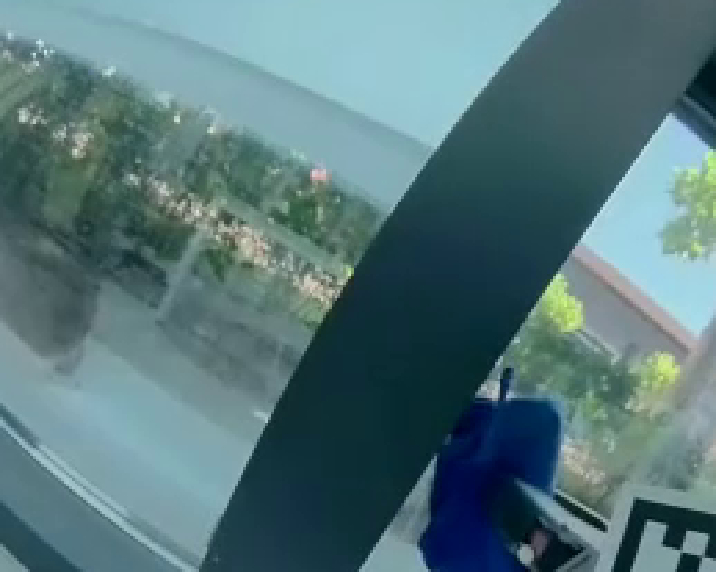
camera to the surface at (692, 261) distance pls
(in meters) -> 0.295 meters
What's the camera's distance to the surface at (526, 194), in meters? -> 0.187 meters
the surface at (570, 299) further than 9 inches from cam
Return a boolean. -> true
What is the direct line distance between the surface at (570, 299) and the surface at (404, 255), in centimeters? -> 18.4 centimeters
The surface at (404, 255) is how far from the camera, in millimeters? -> 195 millimeters
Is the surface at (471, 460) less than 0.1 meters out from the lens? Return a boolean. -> false
